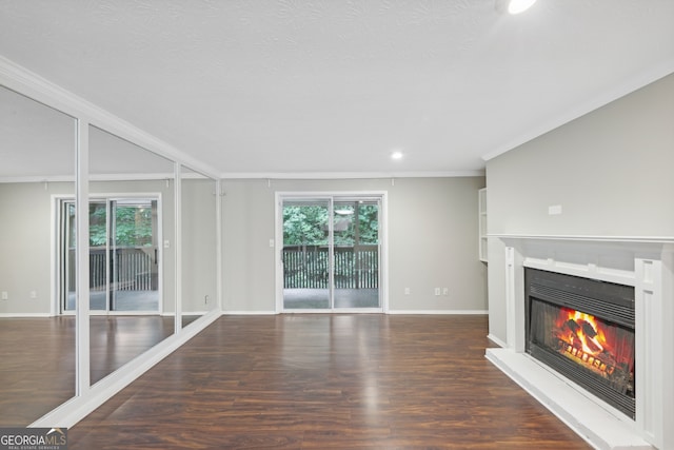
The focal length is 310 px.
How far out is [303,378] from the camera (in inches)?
115

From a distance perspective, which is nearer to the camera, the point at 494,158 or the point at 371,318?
the point at 494,158

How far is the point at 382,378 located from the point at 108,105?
3.29 m

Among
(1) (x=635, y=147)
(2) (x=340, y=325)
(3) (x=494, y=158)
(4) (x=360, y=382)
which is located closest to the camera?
(1) (x=635, y=147)

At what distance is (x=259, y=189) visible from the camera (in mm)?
5238

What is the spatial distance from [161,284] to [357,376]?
2614mm

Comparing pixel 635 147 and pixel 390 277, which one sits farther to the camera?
pixel 390 277

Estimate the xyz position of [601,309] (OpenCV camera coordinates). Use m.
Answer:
(2.05, 0.65, 2.37)

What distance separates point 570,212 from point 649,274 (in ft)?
2.83

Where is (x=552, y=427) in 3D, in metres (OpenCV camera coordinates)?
(1.55, 1.46, 2.21)

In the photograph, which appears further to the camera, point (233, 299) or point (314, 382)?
point (233, 299)

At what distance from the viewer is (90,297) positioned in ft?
8.00

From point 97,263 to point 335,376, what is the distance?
2.36m

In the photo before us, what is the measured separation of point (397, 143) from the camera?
347 cm

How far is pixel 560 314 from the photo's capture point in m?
2.84

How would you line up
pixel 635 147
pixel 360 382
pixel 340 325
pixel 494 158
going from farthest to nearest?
pixel 340 325 > pixel 494 158 > pixel 360 382 > pixel 635 147

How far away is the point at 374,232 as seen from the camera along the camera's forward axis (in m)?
5.33

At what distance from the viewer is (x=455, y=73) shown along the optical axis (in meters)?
1.89

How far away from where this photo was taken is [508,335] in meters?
3.38

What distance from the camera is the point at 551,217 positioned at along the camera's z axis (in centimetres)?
288

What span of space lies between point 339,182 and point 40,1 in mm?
4172

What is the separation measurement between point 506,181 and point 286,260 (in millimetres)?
3528

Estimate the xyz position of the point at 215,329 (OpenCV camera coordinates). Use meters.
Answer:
(-1.76, 1.51, 4.43)
